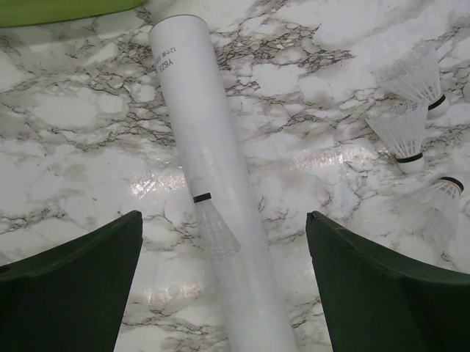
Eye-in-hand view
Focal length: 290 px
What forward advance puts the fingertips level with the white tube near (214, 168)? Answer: 11 centimeters
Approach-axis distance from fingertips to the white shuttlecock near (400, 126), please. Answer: 16 centimeters
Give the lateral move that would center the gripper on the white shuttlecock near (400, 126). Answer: 18 centimeters to the right
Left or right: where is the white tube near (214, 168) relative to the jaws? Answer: left
